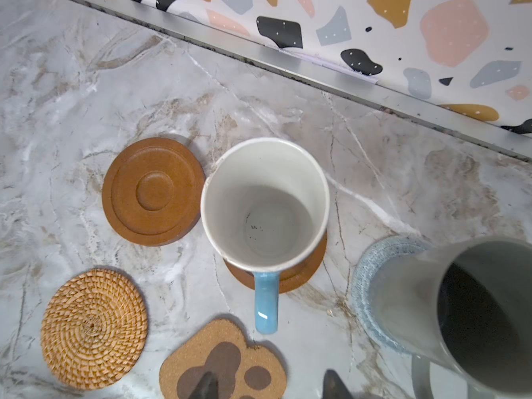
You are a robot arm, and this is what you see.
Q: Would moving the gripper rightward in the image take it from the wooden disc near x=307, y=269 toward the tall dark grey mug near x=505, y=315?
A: yes
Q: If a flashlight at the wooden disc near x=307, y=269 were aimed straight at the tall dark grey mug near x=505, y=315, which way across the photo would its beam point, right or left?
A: right
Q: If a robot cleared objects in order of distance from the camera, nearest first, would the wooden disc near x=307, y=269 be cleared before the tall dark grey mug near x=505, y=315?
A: no
